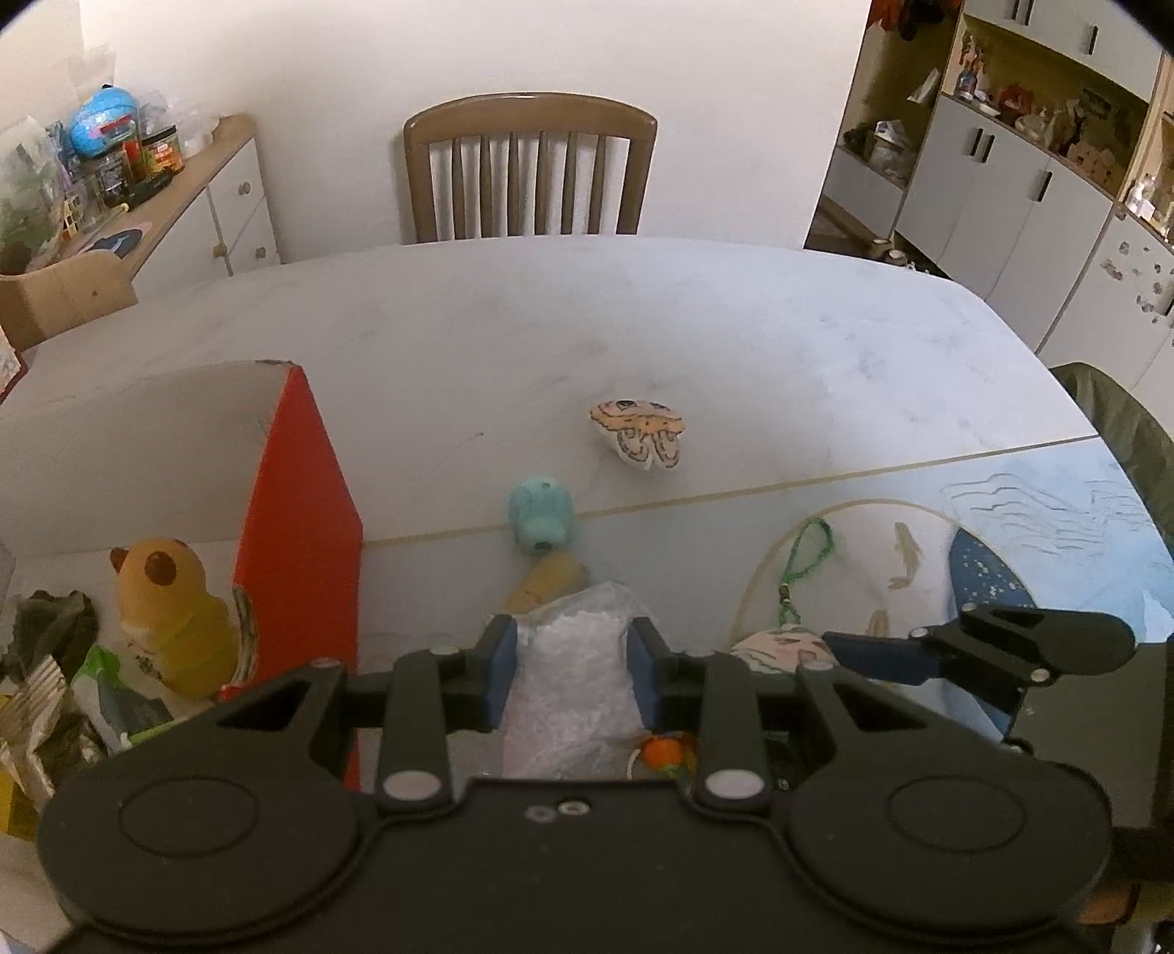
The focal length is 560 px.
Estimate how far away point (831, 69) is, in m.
0.76
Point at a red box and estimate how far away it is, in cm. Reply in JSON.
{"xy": [301, 528], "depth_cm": 17.3}
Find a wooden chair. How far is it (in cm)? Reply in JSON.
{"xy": [531, 114], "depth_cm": 72.1}
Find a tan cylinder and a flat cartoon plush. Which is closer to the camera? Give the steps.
Tan cylinder: pixel (547, 580), depth ≈ 23.4 cm
Flat cartoon plush: pixel (639, 433), depth ≈ 27.9 cm
Compare the depths: 23.4 < 27.9
Closer to the camera: tan cylinder
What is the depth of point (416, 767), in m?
0.06
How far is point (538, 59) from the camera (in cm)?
70.7
